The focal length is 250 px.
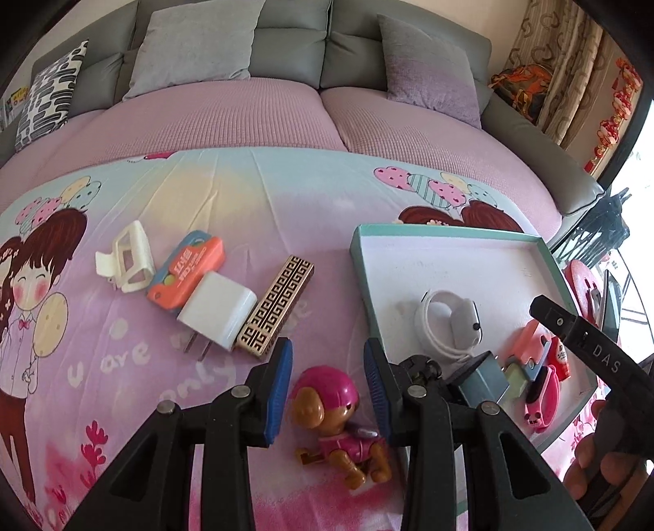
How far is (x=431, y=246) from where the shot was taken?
0.755ft

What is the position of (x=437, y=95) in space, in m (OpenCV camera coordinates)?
(0.358, -0.597, 0.584)

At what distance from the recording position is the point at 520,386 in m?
0.155

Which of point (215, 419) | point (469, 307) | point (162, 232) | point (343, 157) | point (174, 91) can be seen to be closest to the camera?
point (215, 419)

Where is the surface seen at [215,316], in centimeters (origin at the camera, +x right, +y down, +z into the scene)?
(-6.9, 2.2, 14.6)

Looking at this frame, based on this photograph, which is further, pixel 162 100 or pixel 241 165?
pixel 162 100

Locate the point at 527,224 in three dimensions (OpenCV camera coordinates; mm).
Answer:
(359, -102, 334)

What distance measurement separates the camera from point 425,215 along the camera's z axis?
27.0cm

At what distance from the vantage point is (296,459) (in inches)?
4.94

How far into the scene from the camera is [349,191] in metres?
0.266

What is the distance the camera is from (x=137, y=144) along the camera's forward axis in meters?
0.287

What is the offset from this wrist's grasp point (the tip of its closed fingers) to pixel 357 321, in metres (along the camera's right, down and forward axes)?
(0.023, -0.005, 0.054)

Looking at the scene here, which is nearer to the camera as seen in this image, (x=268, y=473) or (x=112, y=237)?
(x=268, y=473)

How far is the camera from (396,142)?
1.353 feet

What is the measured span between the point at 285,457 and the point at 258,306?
3.96 inches

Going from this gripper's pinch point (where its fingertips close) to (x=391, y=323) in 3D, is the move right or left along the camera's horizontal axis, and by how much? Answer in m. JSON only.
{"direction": "right", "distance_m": 0.050}

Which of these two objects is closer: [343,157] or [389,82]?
[343,157]

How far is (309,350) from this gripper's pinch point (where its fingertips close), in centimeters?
4.0

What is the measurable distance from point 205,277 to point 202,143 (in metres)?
0.279

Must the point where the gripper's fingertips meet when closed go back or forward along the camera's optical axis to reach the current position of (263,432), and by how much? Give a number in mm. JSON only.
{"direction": "back", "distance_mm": 66}

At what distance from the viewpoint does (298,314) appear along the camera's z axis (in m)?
0.181

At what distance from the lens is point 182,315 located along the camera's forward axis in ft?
0.465

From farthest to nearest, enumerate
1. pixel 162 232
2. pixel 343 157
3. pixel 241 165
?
pixel 343 157, pixel 241 165, pixel 162 232

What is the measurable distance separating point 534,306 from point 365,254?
0.150 meters

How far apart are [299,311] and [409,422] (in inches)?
4.92

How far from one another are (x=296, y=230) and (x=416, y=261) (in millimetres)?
114

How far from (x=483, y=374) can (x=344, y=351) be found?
0.341ft
